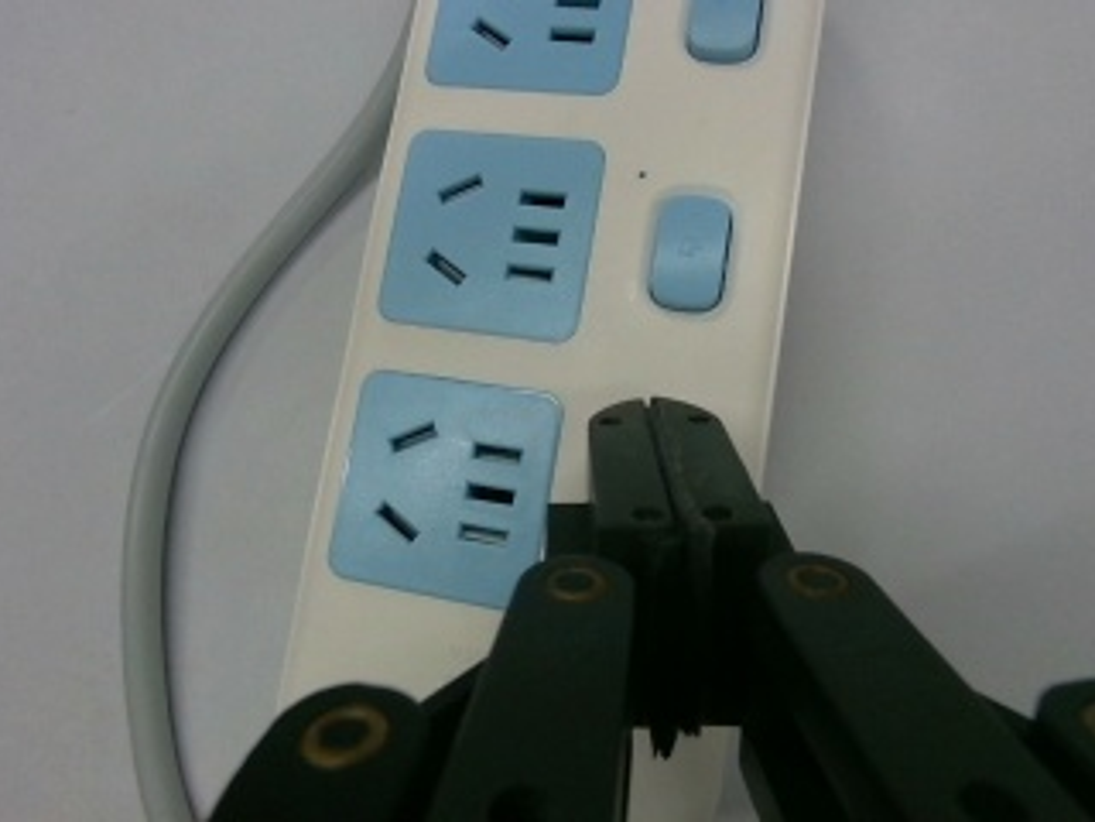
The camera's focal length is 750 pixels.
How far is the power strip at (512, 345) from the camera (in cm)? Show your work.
Real size: about 6.9 cm
Endpoints: (353, 317), (771, 391)
Size in pixels = sqrt((771 - 353)^2 + (391 - 317)^2) = 424 px
Distance = focal length * real size / size in pixels = 750 * 6.9 / 424 = 12.2 cm
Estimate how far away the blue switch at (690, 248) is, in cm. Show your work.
Real size: about 1.8 cm
Endpoints: (682, 311), (698, 196)
Size in pixels = sqrt((698 - 682)^2 + (311 - 196)^2) = 116 px
Distance = focal length * real size / size in pixels = 750 * 1.8 / 116 = 11.6 cm
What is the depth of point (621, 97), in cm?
12.2
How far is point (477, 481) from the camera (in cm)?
11.7
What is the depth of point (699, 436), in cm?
8.9
